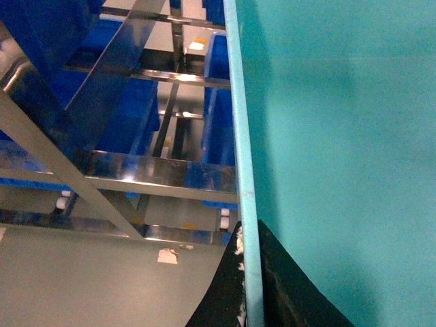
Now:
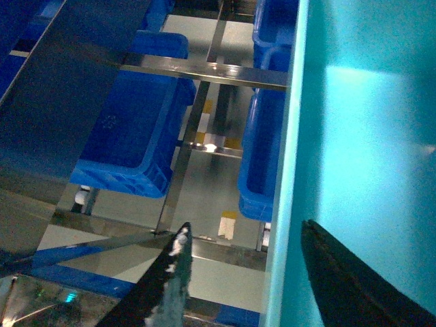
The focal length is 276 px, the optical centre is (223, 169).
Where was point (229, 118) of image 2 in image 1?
[185, 150]
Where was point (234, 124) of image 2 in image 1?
[189, 153]
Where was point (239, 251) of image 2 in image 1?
[200, 233]
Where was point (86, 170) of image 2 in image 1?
hidden
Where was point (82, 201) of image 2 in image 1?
[63, 206]
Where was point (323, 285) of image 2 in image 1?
on the gripper
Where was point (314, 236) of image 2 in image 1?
on the gripper
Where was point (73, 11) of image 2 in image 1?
[117, 41]
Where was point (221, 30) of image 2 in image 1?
[177, 83]
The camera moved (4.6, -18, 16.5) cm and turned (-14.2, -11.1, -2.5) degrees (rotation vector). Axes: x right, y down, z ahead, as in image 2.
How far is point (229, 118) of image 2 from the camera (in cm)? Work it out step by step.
In image 1: (185, 150)
Lens distortion: small
Without the rotation = (185, 150) rotated by (14.2, 11.1, 2.5) degrees = (241, 78)
Parallax in y = 78 - 118 = -40 px
Pixels from centre = 78 - 169 = -91 px
Depth = (focal length * move down - pixels from centre * move ahead) / parallax = (276 * (-18) - (-91) * 16.5) / (-40) = (-4968 - (-1501.5)) / (-40) = -3466.5 / (-40) = 86.7 cm
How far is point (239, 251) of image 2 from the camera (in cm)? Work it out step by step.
In image 1: (200, 233)
Lens distortion: small
Without the rotation = (200, 233) rotated by (14.2, 11.1, 2.5) degrees = (253, 163)
Parallax in y = 163 - 251 = -88 px
Pixels from centre = 163 - 169 = -6 px
Depth = (focal length * move down - pixels from centre * move ahead) / parallax = (276 * (-18) - (-6) * 16.5) / (-88) = (-4968 - (-99)) / (-88) = -4869 / (-88) = 55.3 cm
